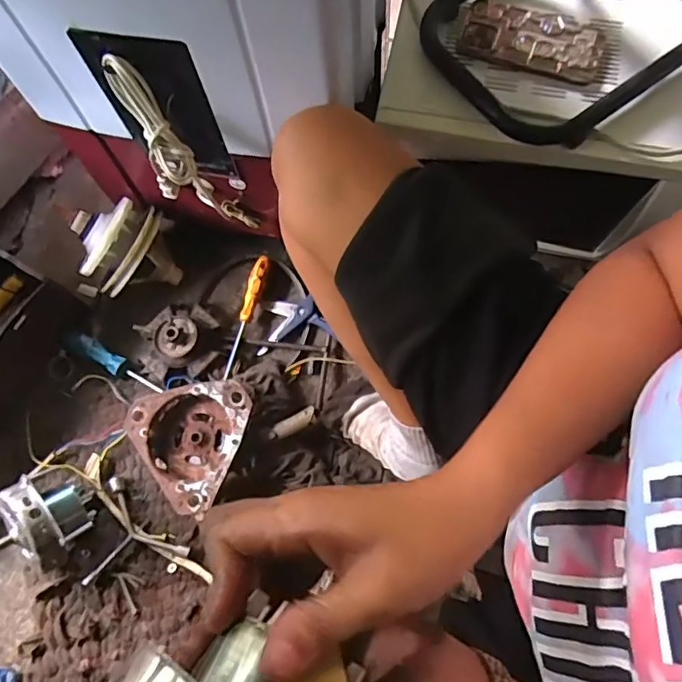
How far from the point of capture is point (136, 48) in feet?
1.669

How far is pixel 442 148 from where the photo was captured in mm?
623

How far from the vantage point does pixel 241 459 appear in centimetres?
71.7

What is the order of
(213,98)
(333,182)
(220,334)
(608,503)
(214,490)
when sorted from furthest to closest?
1. (220,334)
2. (214,490)
3. (213,98)
4. (333,182)
5. (608,503)

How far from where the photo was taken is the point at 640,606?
0.771 feet

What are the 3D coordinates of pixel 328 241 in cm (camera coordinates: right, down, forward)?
(-1.1, -9.3, 49.5)

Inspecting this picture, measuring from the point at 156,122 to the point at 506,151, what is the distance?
383 millimetres

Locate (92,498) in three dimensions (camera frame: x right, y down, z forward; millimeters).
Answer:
(-325, 206, 710)

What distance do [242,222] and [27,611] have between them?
1.917ft

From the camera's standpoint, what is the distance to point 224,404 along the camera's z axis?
0.702m

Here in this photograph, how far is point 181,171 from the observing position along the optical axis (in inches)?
22.94

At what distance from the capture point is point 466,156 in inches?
24.83

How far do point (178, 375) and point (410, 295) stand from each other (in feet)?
1.288

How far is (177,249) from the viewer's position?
83.5cm

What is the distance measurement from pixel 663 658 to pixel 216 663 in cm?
18.0

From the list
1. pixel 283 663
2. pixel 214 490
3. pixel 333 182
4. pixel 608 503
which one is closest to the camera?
pixel 283 663

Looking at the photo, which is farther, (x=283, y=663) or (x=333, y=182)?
(x=333, y=182)

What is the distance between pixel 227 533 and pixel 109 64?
1.588ft

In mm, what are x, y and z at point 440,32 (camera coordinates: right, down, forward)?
(116, -361, 621)

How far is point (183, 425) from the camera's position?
2.431 feet

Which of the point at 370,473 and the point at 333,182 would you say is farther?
the point at 370,473

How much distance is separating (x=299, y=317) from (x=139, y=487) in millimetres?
321

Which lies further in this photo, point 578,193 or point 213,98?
point 578,193
